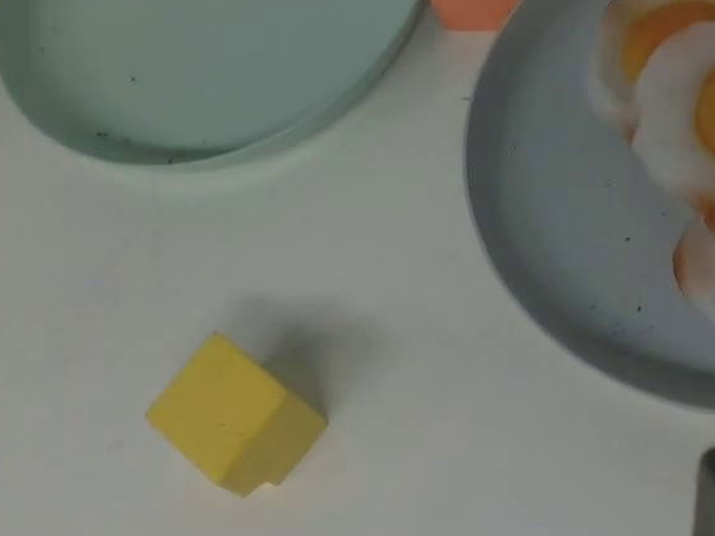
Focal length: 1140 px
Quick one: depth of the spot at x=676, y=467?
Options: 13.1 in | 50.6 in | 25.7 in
13.1 in
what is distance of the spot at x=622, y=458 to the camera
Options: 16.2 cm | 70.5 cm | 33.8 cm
33.8 cm
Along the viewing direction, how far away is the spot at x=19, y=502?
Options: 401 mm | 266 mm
401 mm
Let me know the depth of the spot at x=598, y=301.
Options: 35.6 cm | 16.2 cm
35.6 cm
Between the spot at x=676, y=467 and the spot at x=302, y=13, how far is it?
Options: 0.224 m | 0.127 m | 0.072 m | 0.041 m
0.224 m
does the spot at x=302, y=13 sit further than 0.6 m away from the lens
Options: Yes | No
No
